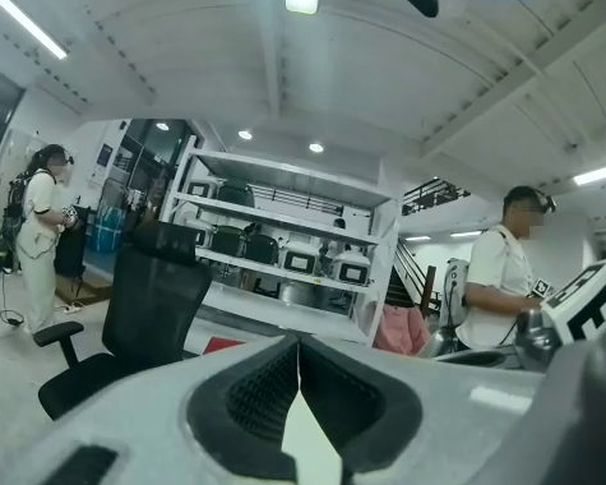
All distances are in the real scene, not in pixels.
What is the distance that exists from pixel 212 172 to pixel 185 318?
178.1cm

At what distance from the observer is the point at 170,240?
78.4 centimetres

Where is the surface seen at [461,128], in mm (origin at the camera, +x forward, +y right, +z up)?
(1465, 1605, 1149)

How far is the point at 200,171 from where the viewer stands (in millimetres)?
5913

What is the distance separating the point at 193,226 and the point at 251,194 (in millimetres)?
619

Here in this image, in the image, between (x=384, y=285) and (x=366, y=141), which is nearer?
(x=384, y=285)

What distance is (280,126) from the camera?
215.1 cm

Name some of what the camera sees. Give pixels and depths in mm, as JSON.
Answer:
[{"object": "black office chair", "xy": [133, 322], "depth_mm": 675}]

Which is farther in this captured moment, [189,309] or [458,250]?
[458,250]

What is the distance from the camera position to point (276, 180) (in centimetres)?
188.9

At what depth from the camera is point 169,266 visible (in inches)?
30.47

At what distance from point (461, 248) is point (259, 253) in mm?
5397

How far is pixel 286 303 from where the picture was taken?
2014 millimetres

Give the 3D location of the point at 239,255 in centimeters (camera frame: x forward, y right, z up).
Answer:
(165.7, -56.5, -11.9)

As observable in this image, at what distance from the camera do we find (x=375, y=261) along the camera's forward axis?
1.912 metres

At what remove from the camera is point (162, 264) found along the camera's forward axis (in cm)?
77.0

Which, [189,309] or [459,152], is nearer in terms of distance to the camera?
[189,309]

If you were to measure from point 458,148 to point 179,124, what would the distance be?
7.803 m
